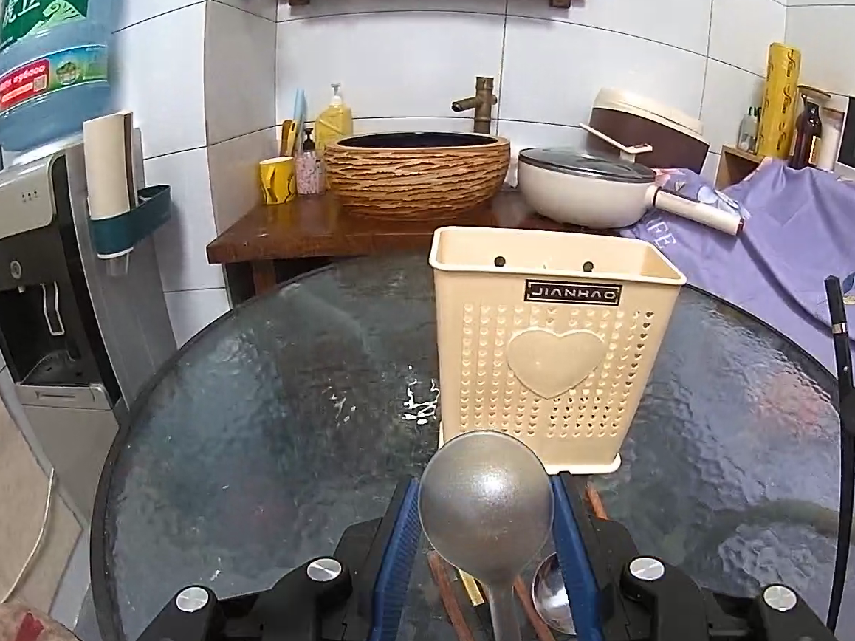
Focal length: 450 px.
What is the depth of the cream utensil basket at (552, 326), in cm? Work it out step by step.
True size ≈ 13.0 cm
Opposite edges: (438, 343), (653, 360)
Size in pixels = √((653 - 438)² + (360 - 343)²) = 216 px
Depth = focal length · true size / size in pixels = 450 · 13.0 / 216 = 27.1 cm
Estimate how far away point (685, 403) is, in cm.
39.8
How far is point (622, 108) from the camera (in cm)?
87.5
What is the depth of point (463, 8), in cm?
87.5
